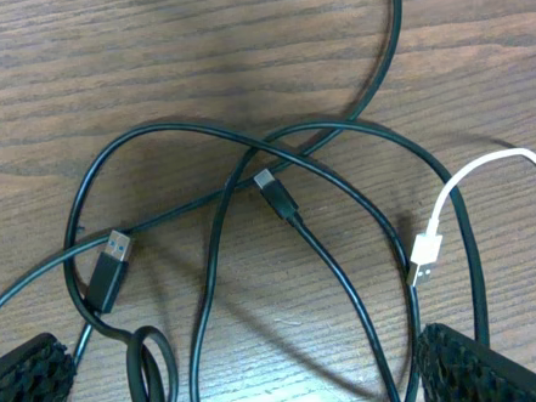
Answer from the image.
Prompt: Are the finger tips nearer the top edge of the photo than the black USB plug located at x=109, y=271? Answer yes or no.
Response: No

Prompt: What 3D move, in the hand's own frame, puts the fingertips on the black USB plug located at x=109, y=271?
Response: Left 2.4 in, down 1.4 in and forward 3.4 in

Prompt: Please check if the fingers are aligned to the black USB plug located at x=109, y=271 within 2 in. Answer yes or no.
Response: No

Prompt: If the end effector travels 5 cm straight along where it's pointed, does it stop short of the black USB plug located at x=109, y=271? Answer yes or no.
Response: Yes

